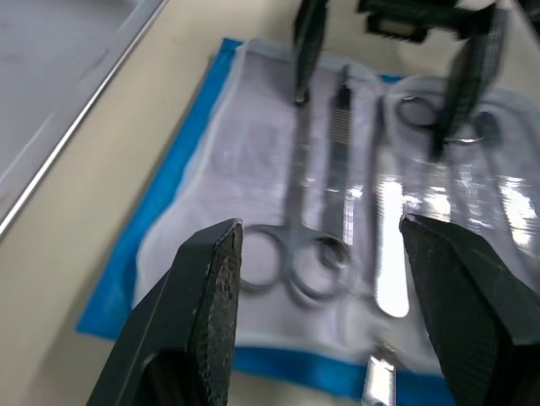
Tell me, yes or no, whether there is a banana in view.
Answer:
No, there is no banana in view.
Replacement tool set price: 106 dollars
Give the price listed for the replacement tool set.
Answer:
106 dollars
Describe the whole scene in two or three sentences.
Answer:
Several shiny metal tools, including a scissor-like one with two finger loops, lie on a pale, whitish covering over a blue sheet. The sheet rests on a cream-coloured surface, with part of a grey, metal-edged object at the upper left. Black gripper parts reach in from the bottom and the top of the view.
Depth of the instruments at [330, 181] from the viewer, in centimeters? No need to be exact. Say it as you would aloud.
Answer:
Fifteen centimetres
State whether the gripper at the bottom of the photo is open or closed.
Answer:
The gripper is open.
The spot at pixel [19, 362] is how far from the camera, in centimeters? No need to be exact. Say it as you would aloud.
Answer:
Twelve centimetres
